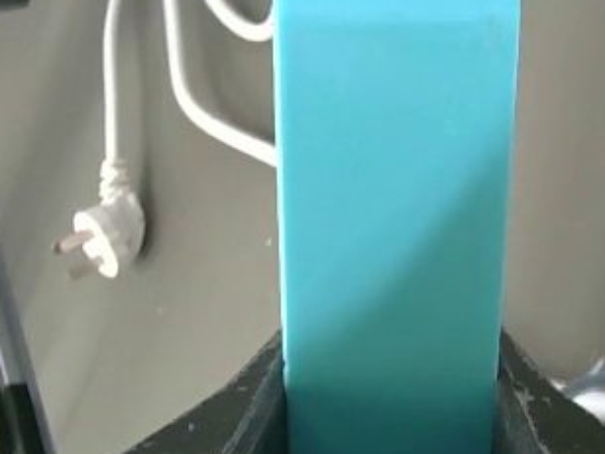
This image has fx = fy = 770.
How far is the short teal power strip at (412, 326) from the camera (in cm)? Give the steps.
Actual span ≈ 3.0 cm
Endpoints: (281, 326), (499, 326)
Apparent span = 499 - 281 = 218 px
Depth = focal length × actual span / apparent span = 770 × 3.0 / 218 = 10.6 cm
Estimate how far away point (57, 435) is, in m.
0.448
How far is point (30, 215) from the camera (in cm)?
51.2
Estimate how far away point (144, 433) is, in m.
0.371
